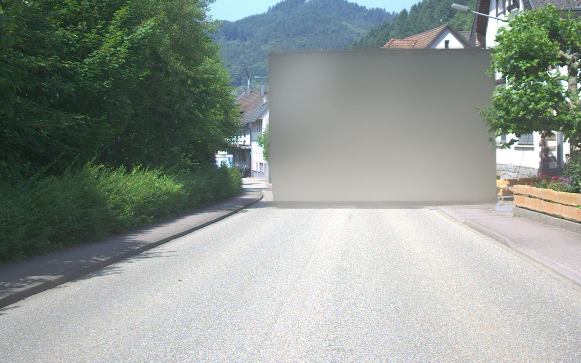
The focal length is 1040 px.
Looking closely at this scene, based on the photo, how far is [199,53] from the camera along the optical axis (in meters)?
36.5

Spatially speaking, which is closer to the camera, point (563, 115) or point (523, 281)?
point (523, 281)

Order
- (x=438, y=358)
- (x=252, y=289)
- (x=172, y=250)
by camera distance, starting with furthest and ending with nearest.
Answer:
(x=172, y=250), (x=252, y=289), (x=438, y=358)

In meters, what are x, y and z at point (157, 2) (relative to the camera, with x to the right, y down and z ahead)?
(-4.05, -5.39, 32.09)

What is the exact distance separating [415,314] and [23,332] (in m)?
4.08

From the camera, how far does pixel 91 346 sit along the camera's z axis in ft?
31.2

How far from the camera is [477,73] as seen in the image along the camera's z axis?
79.3 metres

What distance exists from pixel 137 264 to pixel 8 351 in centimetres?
862

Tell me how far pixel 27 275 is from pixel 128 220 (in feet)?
27.1

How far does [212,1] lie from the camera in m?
35.6

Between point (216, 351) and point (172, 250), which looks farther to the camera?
point (172, 250)

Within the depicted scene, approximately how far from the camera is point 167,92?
119 feet

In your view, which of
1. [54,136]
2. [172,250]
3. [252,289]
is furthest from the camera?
[54,136]

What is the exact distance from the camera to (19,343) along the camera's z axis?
986 centimetres

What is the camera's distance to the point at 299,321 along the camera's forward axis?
1040 cm

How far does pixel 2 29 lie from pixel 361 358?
42.3 feet

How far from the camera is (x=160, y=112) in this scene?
3826 centimetres

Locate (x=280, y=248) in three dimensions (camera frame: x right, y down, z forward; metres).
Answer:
(-0.15, 1.33, 19.60)

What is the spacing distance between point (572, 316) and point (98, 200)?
1242cm

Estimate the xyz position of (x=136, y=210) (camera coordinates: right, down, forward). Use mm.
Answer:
(-3510, 748, 23838)

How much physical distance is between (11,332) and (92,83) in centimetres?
2072

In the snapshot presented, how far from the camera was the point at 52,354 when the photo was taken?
29.8ft

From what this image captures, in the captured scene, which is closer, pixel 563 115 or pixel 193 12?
pixel 563 115
